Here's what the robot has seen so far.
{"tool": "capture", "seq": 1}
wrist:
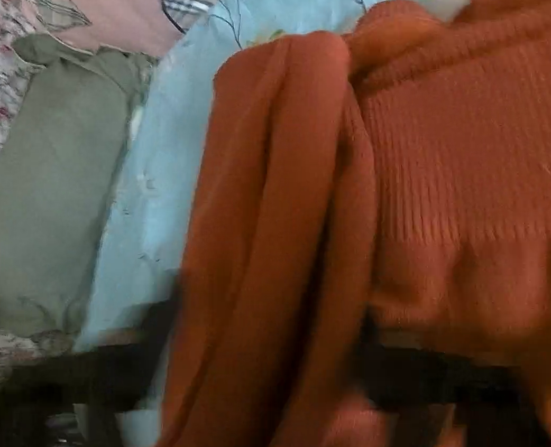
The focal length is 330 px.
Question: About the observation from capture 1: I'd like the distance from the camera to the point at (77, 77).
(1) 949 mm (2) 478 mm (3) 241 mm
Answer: (2) 478 mm

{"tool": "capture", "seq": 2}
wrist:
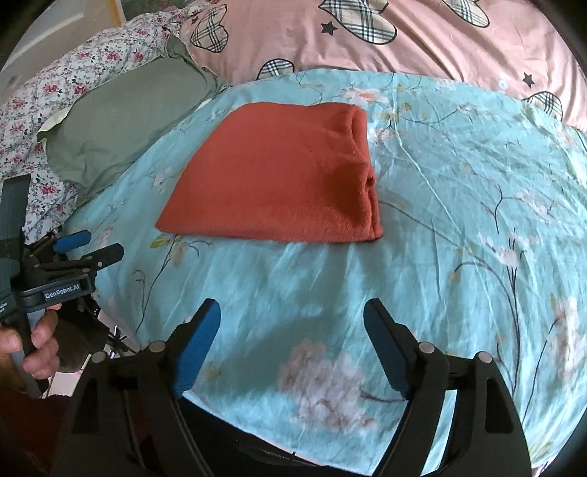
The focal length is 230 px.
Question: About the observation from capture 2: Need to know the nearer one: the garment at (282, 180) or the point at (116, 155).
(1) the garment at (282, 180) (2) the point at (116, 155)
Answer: (1) the garment at (282, 180)

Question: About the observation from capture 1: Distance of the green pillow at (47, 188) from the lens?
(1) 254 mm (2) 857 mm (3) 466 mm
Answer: (3) 466 mm

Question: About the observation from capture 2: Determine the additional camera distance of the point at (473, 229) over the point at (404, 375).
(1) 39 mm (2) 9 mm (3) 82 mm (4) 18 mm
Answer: (3) 82 mm

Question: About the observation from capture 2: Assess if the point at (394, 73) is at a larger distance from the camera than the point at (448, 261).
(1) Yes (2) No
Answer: (1) Yes

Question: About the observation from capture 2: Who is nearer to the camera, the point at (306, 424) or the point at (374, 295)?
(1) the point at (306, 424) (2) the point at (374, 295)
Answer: (1) the point at (306, 424)

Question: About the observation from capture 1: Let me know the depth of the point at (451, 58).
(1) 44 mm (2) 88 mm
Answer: (2) 88 mm

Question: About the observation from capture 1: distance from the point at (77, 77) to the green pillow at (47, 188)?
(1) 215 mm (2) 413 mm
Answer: (1) 215 mm

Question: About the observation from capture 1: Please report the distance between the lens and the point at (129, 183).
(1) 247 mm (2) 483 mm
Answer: (2) 483 mm

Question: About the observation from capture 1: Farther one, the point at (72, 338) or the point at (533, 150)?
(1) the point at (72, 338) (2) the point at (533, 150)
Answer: (1) the point at (72, 338)

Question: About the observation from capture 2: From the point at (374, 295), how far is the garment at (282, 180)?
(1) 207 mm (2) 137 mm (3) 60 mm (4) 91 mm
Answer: (2) 137 mm

